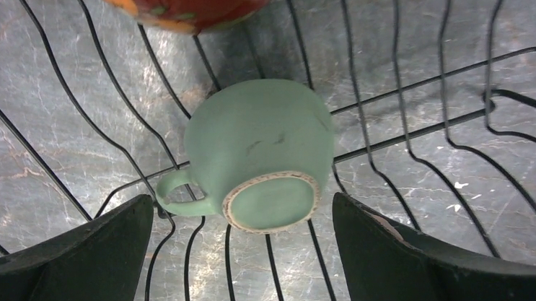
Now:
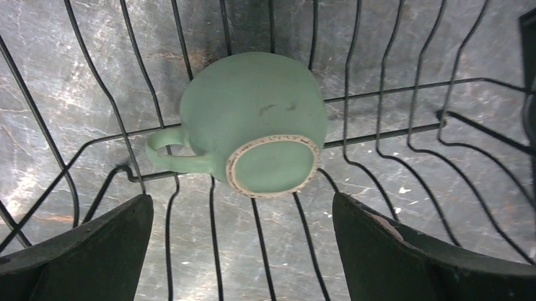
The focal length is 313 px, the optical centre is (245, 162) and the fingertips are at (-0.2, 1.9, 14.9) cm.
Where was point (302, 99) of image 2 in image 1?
[292, 127]
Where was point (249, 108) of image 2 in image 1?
[237, 148]
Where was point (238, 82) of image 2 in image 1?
[225, 121]
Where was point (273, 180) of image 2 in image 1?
[276, 215]
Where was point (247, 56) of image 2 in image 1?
[235, 89]
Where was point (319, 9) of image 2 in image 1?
[307, 17]
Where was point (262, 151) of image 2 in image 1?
[254, 191]
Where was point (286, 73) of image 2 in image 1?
[274, 101]
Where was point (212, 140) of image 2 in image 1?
[208, 184]
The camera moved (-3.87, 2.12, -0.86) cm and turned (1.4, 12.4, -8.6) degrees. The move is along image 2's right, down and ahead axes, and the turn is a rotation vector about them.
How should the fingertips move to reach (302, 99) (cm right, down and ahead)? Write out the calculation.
Same point in image 1: (292, 127)
Lens distortion: small
Without the rotation = (292, 127) rotated by (-1.4, -12.4, 8.6) degrees = (228, 137)
Disparity in x = 228 - 302 = -74 px
Pixels from centre = 228 - 245 = -17 px
Depth = (focal length · move right - pixels from centre · move ahead) / disparity = (313 · (-3.87) - (-17) · (-0.86)) / (-74) = (-1211.31 - 14.62) / (-74) = -1225.93 / (-74) = 16.6 cm
Right of the camera = (x - centre x) · depth / focal length = (302 - 245) · 16.6 / 313 = 3.0 cm
Down from the camera = (y - centre y) · depth / focal length = (99 - 162) · 16.6 / 313 = -3.3 cm
From the fingertips = (right, down, depth) - fingertips = (3.0, -3.3, 16.6) - (-0.2, 1.9, 14.9) = (3.2, -5.2, 1.7) cm
Is that point where the fingertips would close? no
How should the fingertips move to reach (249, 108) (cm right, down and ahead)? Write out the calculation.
Same point in image 1: (237, 148)
Lens distortion: small
Without the rotation = (237, 148) rotated by (-1.4, -12.4, 8.6) degrees = (170, 149)
Disparity in x = 170 - 249 = -79 px
Pixels from centre = 170 - 245 = -75 px
Depth = (focal length · move right - pixels from centre · move ahead) / disparity = (313 · (-3.87) - (-75) · (-0.86)) / (-79) = (-1211.31 - 64.5) / (-79) = -1275.81 / (-79) = 16.1 cm
Right of the camera = (x - centre x) · depth / focal length = (249 - 245) · 16.1 / 313 = 0.2 cm
Down from the camera = (y - centre y) · depth / focal length = (108 - 162) · 16.1 / 313 = -2.8 cm
From the fingertips = (right, down, depth) - fingertips = (0.2, -2.8, 16.1) - (-0.2, 1.9, 14.9) = (0.4, -4.7, 1.2) cm
Is that point where the fingertips would close? no
